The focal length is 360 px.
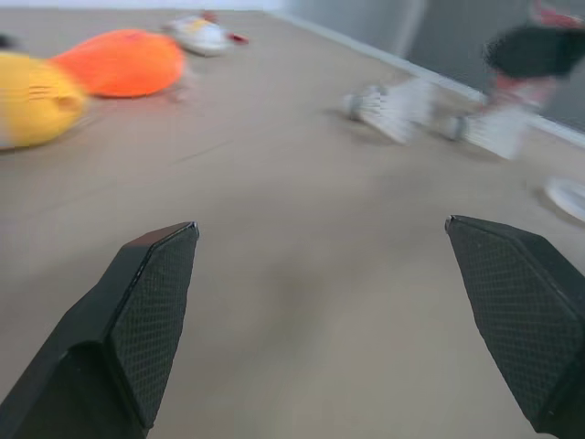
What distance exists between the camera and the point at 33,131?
23.4 cm

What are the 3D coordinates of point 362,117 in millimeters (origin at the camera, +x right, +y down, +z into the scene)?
(72, -106, 382)

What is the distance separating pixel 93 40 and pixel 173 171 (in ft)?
0.517

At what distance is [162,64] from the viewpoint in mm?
329

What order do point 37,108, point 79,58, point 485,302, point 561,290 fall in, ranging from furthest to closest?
point 79,58 → point 37,108 → point 485,302 → point 561,290

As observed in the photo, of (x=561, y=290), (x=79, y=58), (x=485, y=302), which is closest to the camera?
(x=561, y=290)

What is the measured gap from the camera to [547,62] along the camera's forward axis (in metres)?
0.195

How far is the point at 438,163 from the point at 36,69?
35.3cm

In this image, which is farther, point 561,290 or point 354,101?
point 354,101

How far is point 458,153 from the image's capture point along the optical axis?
0.414 m

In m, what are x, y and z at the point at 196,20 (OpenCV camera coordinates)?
(-0.125, -0.251, 0.457)

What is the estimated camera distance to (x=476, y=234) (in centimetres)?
8.8

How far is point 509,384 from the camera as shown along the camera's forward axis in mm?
74

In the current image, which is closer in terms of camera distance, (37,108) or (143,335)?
(143,335)

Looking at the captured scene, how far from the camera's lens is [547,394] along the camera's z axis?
0.206 feet

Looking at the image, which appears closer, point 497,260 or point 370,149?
point 497,260

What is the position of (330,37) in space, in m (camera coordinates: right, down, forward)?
(0.087, -0.431, 0.864)

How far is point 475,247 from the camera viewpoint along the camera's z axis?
0.291ft

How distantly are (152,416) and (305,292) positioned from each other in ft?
0.436

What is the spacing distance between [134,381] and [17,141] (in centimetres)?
23.9

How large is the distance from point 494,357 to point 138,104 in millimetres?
352

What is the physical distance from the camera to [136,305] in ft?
0.211

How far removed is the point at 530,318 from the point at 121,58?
355 mm
